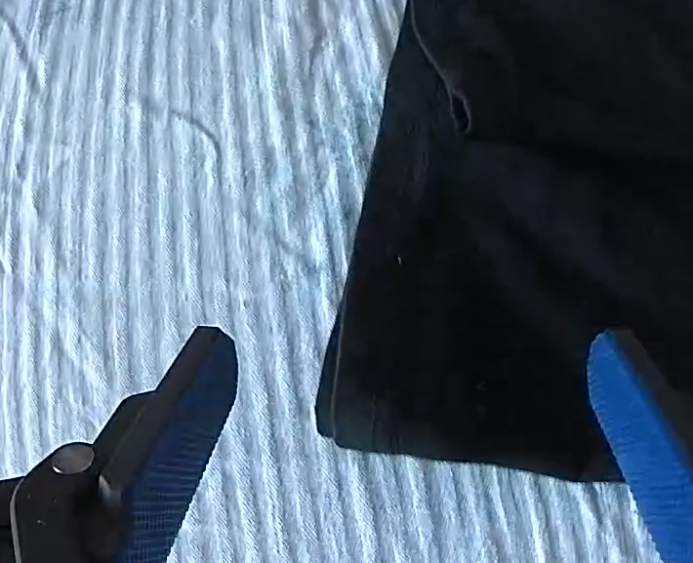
camera depth of the spot at pixel (x=559, y=372) (inches): 6.9
the spot at pixel (x=277, y=174) depth (inches): 7.7
camera-to-spot at pixel (x=660, y=308) distance (inches): 7.1
which farther the spot at pixel (x=506, y=334) vs the spot at pixel (x=25, y=67): spot at pixel (x=25, y=67)
depth at the spot at pixel (x=346, y=217) (inches): 7.5
